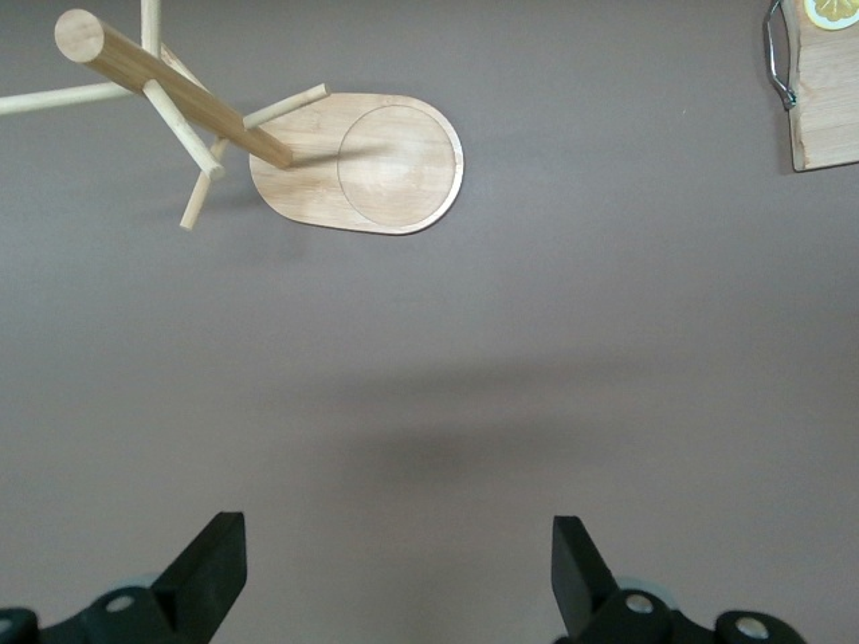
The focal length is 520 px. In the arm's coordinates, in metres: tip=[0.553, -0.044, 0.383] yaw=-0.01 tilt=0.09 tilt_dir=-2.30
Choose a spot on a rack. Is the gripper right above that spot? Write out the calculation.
Rack: pixel (356, 161)
Where the gripper would land: (445, 331)
Gap right in the image ≈ -0.087 m
Gap up in the image ≈ 0.173 m
Image right, in the arm's axes = (cos(yaw), sin(yaw)) = (cos(-0.01), sin(-0.01)) = (1.000, -0.010)
Image up, in the arm's axes = (-sin(yaw), cos(yaw)) = (0.010, 1.000)
Move = gap right * image right + gap up * image up = -0.087 * (1.000, -0.010) + 0.173 * (0.010, 1.000) = (-0.085, 0.174) m
Target = tip + move = (0.553, -0.044) + (-0.085, 0.174) = (0.468, 0.130) m
Distance to move = sqrt((-0.085)^2 + 0.174^2) = 0.194 m
Lined up (within 0.02 m)? 0.194 >= 0.02, so no
